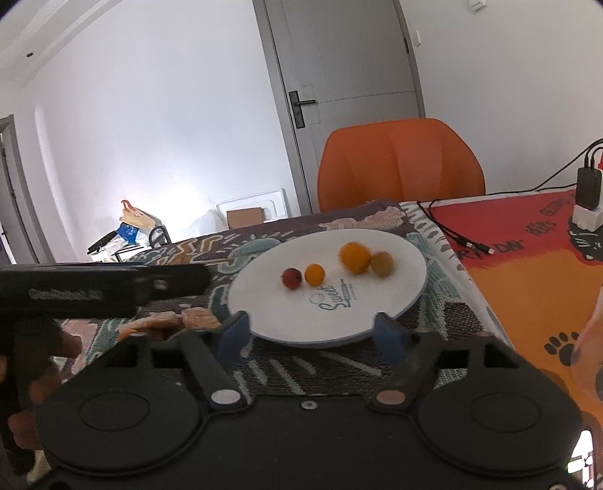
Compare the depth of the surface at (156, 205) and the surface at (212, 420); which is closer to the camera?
The surface at (212, 420)
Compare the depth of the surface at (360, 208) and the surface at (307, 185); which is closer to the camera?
The surface at (360, 208)
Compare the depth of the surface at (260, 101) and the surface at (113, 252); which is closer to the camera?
The surface at (260, 101)
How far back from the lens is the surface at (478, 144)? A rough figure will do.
About 1.0 meters
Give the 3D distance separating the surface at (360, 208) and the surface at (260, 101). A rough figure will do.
About 1.3 meters
